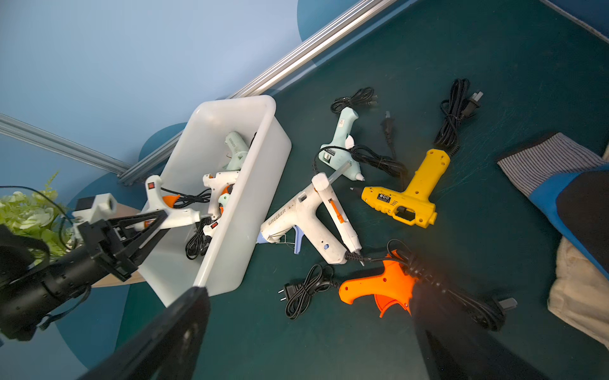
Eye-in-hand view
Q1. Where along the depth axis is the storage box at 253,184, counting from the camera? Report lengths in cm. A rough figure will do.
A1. 42

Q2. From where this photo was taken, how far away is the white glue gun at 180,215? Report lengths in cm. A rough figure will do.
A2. 39

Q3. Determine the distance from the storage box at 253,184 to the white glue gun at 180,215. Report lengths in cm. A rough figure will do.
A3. 14

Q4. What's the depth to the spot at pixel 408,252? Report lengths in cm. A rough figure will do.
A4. 30

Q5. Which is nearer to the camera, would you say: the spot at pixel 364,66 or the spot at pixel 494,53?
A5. spot at pixel 494,53

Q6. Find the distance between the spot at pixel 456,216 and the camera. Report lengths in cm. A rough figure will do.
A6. 31

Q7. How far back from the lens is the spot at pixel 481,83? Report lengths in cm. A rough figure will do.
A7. 36

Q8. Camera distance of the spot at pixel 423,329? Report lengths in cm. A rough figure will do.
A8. 9

